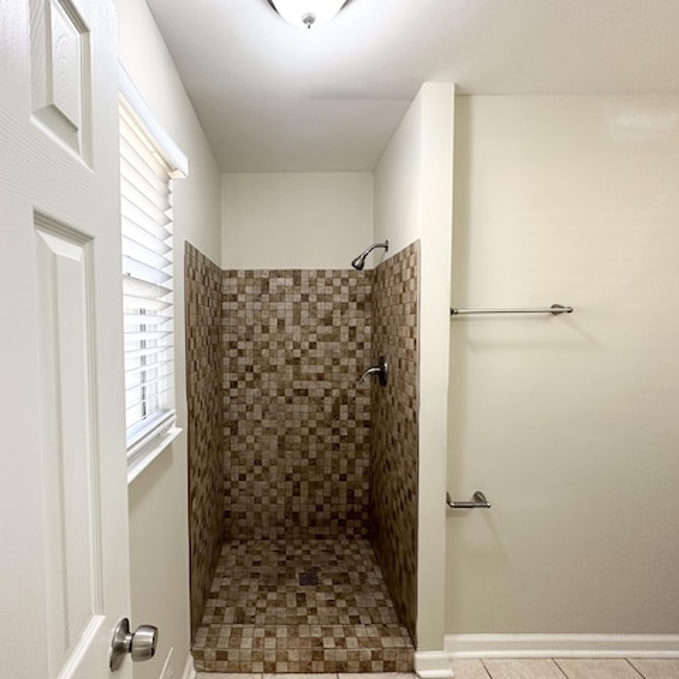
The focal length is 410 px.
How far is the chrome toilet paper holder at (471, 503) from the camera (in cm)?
167.6
